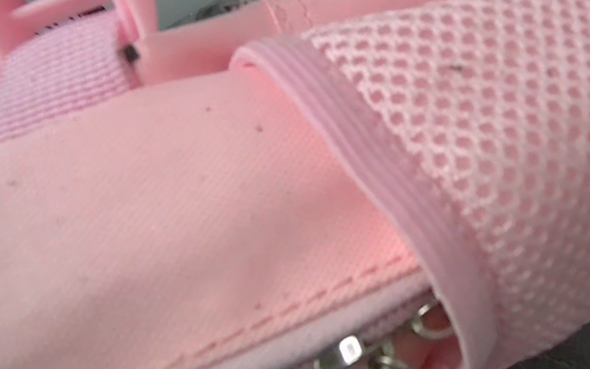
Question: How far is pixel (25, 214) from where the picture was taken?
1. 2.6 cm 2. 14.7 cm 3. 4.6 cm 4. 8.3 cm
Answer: 4

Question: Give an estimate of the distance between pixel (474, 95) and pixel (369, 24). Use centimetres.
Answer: 2.1 cm

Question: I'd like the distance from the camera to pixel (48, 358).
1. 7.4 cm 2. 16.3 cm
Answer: 1

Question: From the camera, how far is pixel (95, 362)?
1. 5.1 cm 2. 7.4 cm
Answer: 2

